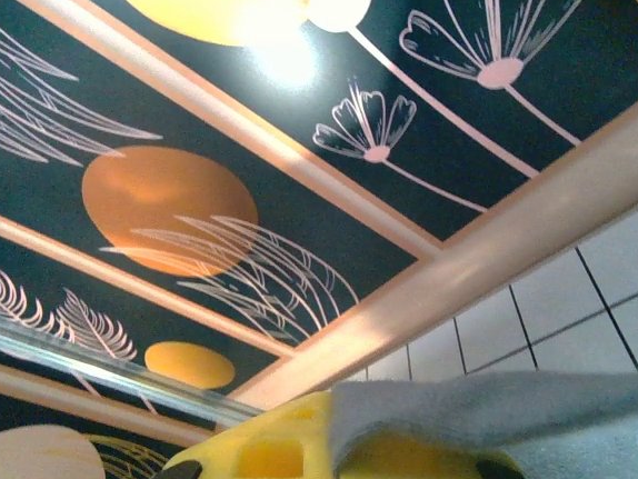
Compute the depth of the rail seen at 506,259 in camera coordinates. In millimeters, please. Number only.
600
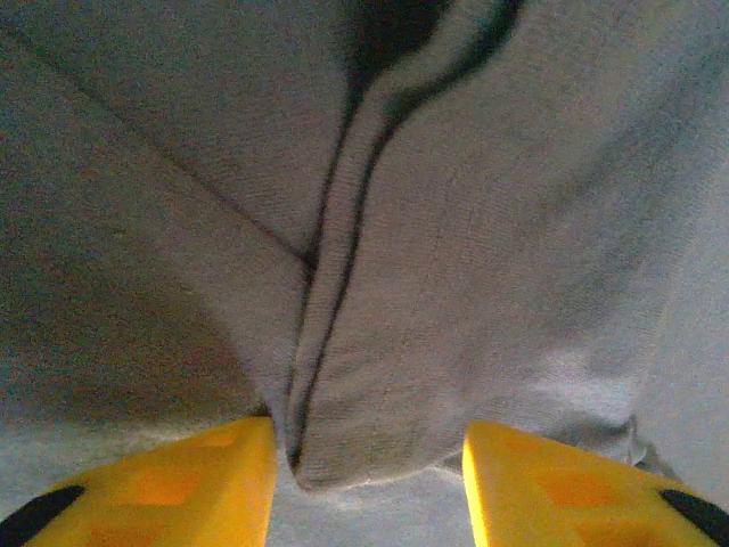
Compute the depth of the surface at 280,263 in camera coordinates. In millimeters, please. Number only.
78
